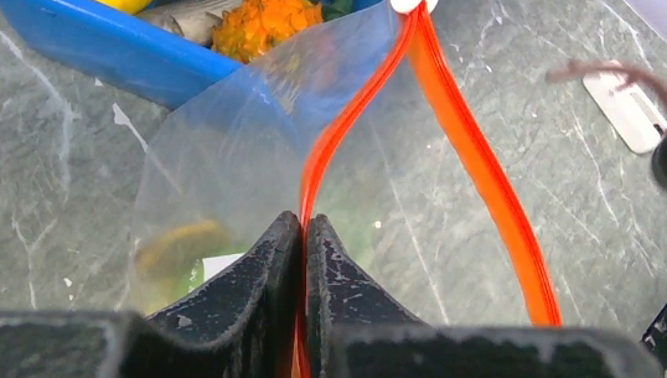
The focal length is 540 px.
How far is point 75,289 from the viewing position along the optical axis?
371 mm

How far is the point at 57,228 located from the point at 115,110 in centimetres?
10.5

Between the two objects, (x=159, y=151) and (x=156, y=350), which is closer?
(x=156, y=350)

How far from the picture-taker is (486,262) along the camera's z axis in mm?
470

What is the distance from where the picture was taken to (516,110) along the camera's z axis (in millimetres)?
549

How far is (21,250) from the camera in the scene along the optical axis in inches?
14.59

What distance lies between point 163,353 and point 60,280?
380 millimetres

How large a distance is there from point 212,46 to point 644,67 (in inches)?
20.45

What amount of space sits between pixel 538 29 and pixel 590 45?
0.069 metres

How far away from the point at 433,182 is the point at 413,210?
36 mm

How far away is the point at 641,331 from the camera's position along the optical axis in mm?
487

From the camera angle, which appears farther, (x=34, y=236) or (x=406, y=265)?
(x=406, y=265)

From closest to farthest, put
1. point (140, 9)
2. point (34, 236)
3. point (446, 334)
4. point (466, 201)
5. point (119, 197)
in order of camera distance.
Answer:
point (446, 334), point (34, 236), point (119, 197), point (140, 9), point (466, 201)

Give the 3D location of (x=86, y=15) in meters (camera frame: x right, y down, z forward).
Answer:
(-0.149, -0.105, 0.313)

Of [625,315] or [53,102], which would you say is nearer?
[53,102]

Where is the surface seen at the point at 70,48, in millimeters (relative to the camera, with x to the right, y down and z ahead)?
(-197, -105, 389)

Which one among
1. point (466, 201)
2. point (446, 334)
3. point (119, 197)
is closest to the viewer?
point (446, 334)

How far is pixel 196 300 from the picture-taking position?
0.283 feet

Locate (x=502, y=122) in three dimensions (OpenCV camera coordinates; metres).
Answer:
(0.170, -0.068, 0.537)

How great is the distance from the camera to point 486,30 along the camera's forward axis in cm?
58.2

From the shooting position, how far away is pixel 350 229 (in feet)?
1.463

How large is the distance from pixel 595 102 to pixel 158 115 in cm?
45.8

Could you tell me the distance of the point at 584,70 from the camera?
0.571m
